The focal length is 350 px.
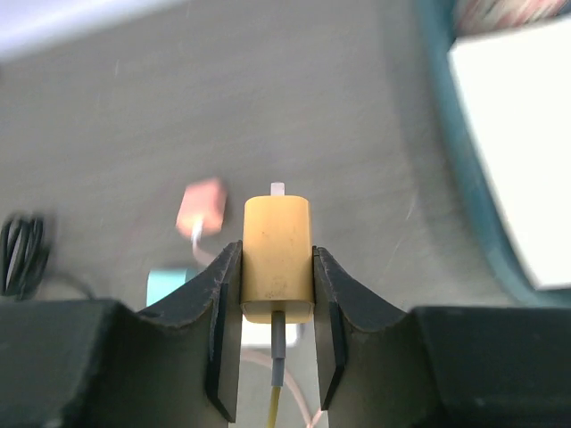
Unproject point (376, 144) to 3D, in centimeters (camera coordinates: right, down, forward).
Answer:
(9.1, -7.0, 35.2)

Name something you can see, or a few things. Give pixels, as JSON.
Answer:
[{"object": "trailing cable", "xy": [277, 344]}]

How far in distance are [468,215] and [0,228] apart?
537 mm

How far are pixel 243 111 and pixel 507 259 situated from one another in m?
0.290

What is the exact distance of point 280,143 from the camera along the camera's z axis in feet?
1.225

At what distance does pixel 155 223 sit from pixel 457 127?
312 mm

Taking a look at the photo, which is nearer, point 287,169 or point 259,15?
point 287,169

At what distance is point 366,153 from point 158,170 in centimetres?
23.2

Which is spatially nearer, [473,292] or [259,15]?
[473,292]

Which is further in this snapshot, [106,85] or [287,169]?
[106,85]

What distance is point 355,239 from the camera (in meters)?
0.341

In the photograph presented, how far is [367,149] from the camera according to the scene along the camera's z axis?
0.353 meters

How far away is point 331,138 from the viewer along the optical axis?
0.362 meters

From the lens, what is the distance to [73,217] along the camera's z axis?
16.23 inches

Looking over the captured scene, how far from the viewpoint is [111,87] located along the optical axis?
0.431 meters

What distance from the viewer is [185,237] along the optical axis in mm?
378

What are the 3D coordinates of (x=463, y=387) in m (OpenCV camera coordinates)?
(0.017, 0.017, 0.034)

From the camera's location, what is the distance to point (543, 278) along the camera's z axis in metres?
0.227
